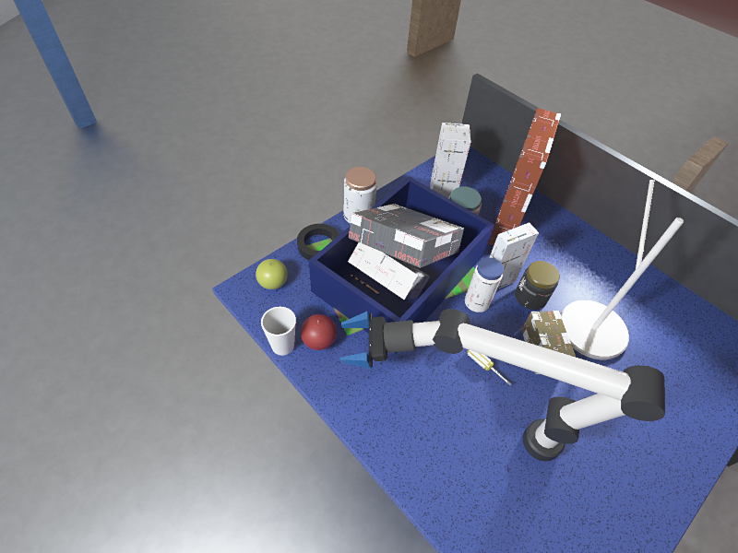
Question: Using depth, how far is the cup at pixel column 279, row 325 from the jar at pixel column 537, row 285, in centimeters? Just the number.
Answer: 58.9

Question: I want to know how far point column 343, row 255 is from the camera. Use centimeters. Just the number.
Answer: 119.7

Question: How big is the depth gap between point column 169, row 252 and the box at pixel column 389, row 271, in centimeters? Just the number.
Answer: 128.8

